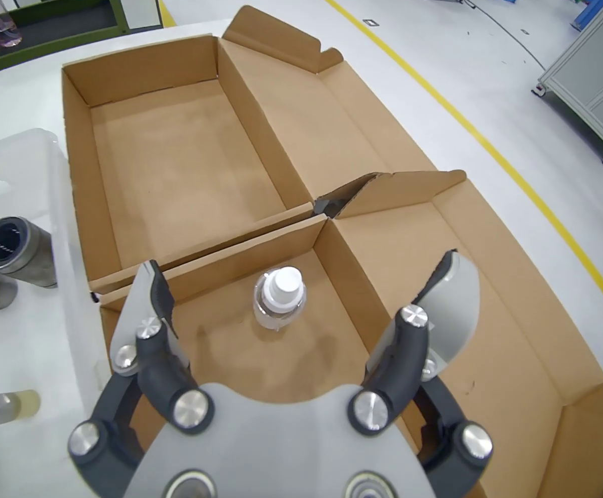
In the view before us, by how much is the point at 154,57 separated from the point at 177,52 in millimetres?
33

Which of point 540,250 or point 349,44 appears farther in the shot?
point 349,44

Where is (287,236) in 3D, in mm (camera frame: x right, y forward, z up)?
(-15, 235, 12)

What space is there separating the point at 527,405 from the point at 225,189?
1.388ft

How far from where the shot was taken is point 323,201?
243 millimetres

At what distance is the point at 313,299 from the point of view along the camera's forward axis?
0.273m

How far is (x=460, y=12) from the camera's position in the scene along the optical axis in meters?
2.554

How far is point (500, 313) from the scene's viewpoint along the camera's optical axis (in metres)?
0.300

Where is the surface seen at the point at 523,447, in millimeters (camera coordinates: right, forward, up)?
(208, 207, -185)

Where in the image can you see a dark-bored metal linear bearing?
(14, 251)

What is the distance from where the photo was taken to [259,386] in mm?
233

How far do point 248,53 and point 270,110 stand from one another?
15.0 centimetres

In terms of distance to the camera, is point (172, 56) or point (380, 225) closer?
point (380, 225)

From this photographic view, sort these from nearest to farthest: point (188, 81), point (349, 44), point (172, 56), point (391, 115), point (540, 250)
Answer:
point (172, 56) < point (188, 81) < point (391, 115) < point (540, 250) < point (349, 44)

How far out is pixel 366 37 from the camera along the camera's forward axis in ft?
5.798

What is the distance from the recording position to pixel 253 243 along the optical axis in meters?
0.217

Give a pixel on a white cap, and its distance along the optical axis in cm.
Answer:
(278,301), 14.8 cm

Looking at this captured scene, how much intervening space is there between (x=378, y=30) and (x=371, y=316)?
2.537 meters

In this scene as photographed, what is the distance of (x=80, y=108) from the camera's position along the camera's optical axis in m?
0.291
